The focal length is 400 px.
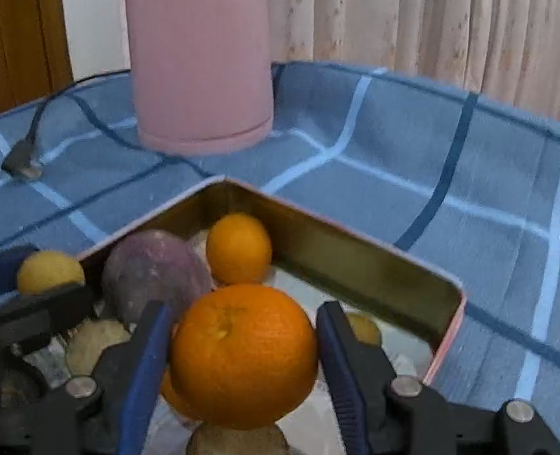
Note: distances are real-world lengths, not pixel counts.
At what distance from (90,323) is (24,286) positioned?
0.034 metres

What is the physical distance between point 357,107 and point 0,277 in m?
0.324

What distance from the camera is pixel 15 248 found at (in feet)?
0.443

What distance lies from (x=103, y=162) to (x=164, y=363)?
0.878 feet

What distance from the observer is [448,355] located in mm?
181

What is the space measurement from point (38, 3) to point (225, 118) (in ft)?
2.672

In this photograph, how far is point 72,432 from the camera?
0.058 m

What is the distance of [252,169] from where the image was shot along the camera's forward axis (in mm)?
313

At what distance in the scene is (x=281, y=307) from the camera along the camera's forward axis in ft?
0.365

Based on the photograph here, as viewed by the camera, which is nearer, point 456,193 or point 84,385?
point 84,385

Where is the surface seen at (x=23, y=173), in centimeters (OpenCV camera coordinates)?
(-22.6, -4.7, 29.6)

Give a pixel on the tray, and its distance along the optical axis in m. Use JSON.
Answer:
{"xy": [372, 270], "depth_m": 0.185}

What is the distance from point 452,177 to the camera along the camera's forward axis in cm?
30.5

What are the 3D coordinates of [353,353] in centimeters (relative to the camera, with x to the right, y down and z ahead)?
(1.8, 3.0, 9.2)

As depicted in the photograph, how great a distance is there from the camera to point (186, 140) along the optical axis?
0.333 m

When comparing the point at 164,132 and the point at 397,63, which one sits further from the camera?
the point at 397,63

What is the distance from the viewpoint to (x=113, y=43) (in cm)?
86.2

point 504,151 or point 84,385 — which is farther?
point 504,151
